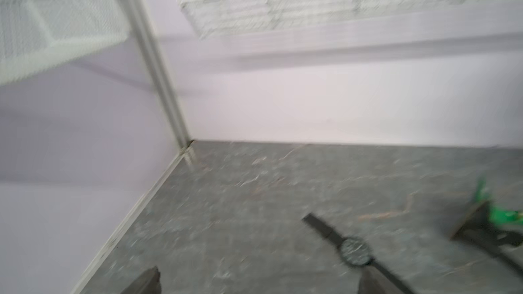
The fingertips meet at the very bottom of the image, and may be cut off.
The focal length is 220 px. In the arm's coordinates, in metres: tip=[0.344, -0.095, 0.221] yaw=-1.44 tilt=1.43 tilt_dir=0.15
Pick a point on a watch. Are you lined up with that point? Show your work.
Watch: pixel (356, 250)
Going straight down, the gripper lands: below the image
Gap right in the image ≈ 0.119 m
Gap up in the image ≈ 0.141 m
Image right, in the arm's axes = (cos(yaw), sin(yaw)) = (cos(-1.44), sin(-1.44)) = (0.130, -0.991)
Image up, in the arm's axes = (-sin(yaw), cos(yaw)) = (0.991, 0.130)
Move = gap right · image right + gap up · image up = 0.119 · (0.130, -0.991) + 0.141 · (0.991, 0.130) = (0.155, -0.100) m
New position = tip + move = (0.344, -0.095) + (0.155, -0.100) = (0.499, -0.195) m
Distance to move = √(0.155² + (-0.100)²) = 0.184 m
Lined up (within 0.02 m)? 0.184 ≥ 0.02, so no
